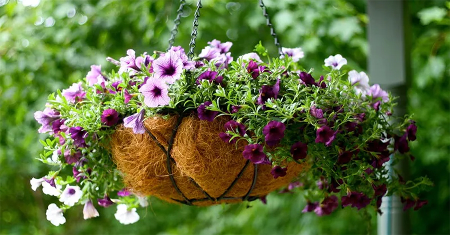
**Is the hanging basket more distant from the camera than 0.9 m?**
yes

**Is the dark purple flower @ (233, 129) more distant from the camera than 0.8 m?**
yes

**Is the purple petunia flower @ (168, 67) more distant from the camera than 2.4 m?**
no

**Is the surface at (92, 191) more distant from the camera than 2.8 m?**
no

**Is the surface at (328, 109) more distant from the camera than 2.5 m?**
no

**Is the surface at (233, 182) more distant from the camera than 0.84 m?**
yes

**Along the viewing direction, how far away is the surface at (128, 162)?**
1.43 m or so.

